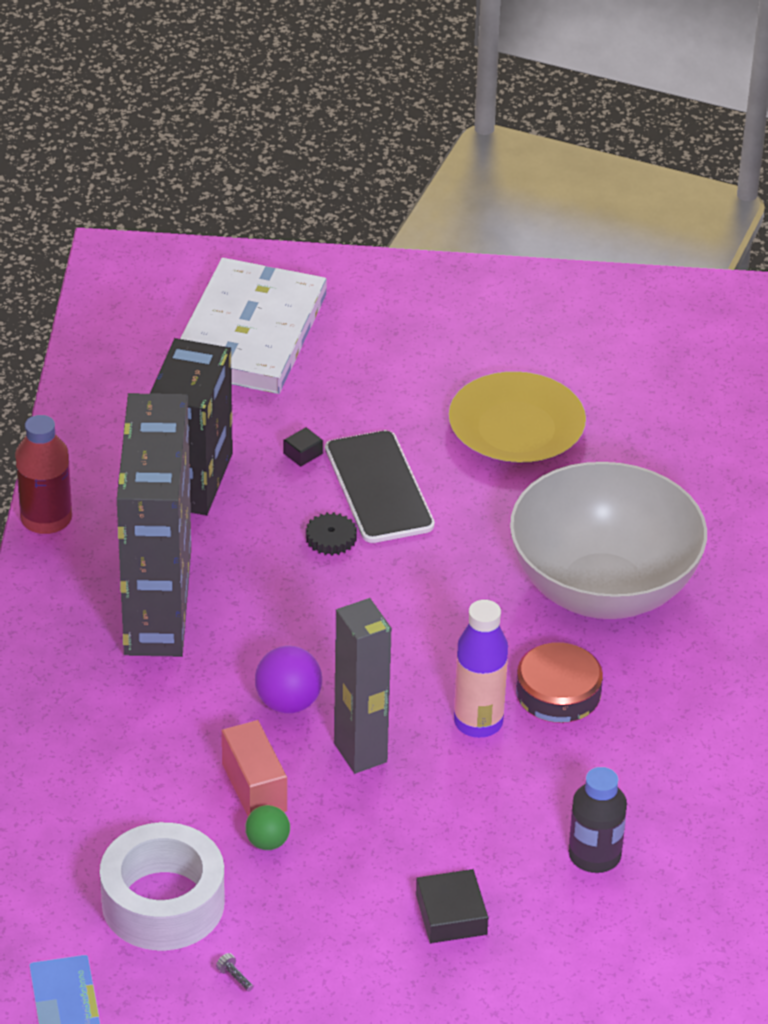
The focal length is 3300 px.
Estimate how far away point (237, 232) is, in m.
5.136
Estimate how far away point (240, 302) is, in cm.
368.9
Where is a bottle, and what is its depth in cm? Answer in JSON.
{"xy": [481, 672], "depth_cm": 317.8}
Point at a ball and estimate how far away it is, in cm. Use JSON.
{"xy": [267, 827], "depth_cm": 309.9}
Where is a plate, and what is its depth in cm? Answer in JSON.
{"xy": [517, 416], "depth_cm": 358.6}
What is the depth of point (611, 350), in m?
3.678
